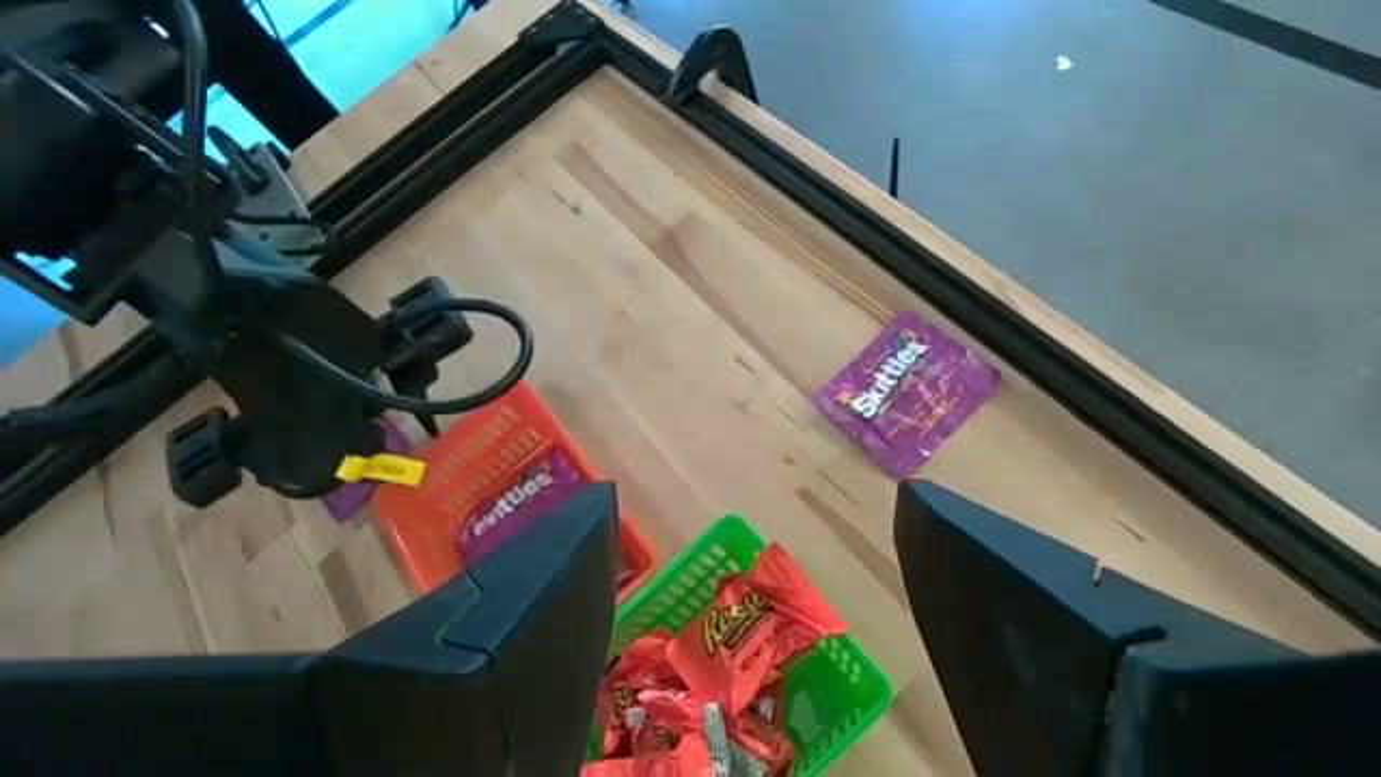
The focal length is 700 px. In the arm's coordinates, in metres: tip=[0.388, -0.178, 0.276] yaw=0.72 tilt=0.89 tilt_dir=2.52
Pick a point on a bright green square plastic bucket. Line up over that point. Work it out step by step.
Bright green square plastic bucket: pixel (836, 691)
Going straight down, the gripper lands at: (873, 678)
Offset right in the picture: about -0.021 m
Offset up in the picture: about -0.001 m
Picture right, in the arm's axes = (cos(yaw), sin(yaw)) = (cos(0.72), sin(0.72)) = (0.752, 0.659)
Picture up, in the arm's axes = (-sin(yaw), cos(yaw)) = (-0.659, 0.752)
Move = offset right * picture right + offset up * picture up = -0.021 * (0.752, 0.659) + (-0.001) * (-0.659, 0.752) = (-0.015, -0.015) m
New position = tip + move = (0.388, -0.178) + (-0.015, -0.015) = (0.373, -0.193) m
Length of the move = sqrt((-0.015)^2 + (-0.015)^2) = 0.021 m
Lined up before moving (within 0.02 m)? 0.021 >= 0.02, so no
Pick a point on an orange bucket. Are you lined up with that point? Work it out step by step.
Orange bucket: pixel (506, 460)
Going straight down, the gripper lands at: (873, 678)
Offset right in the picture: about -0.215 m
Offset up in the picture: about 0.137 m
Picture right, in the arm's axes = (cos(yaw), sin(yaw)) = (cos(0.72), sin(0.72)) = (0.752, 0.659)
Picture up, in the arm's axes = (-sin(yaw), cos(yaw)) = (-0.659, 0.752)
Move = offset right * picture right + offset up * picture up = -0.215 * (0.752, 0.659) + 0.137 * (-0.659, 0.752) = (-0.252, -0.039) m
New position = tip + move = (0.388, -0.178) + (-0.252, -0.039) = (0.136, -0.217) m
Length of the move = sqrt((-0.252)^2 + (-0.039)^2) = 0.255 m
Lined up (within 0.02 m)? 0.255 >= 0.02, so no
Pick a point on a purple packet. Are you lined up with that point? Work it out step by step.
Purple packet: pixel (918, 380)
Going straight down, the gripper lands at: (873, 678)
Offset right in the picture: about 0.040 m
Offset up in the picture: about 0.165 m
Picture right, in the arm's axes = (cos(yaw), sin(yaw)) = (cos(0.72), sin(0.72)) = (0.752, 0.659)
Picture up, in the arm's axes = (-sin(yaw), cos(yaw)) = (-0.659, 0.752)
Move = offset right * picture right + offset up * picture up = 0.040 * (0.752, 0.659) + 0.165 * (-0.659, 0.752) = (-0.079, 0.150) m
New position = tip + move = (0.388, -0.178) + (-0.079, 0.150) = (0.309, -0.028) m
Length of the move = sqrt((-0.079)^2 + 0.150^2) = 0.170 m
Lined up (within 0.02 m)? 0.170 >= 0.02, so no
